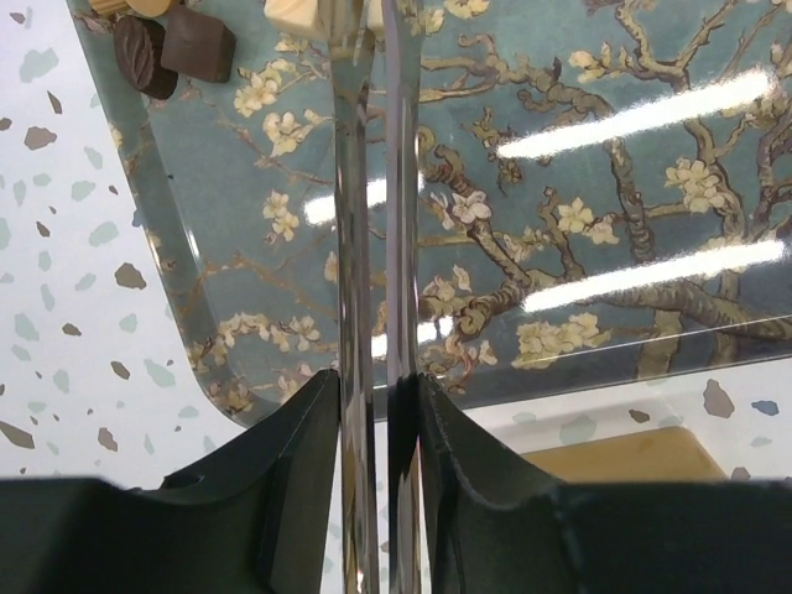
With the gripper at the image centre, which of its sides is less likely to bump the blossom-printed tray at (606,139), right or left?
left
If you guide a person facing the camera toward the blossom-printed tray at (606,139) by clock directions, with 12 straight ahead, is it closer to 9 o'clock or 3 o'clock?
9 o'clock
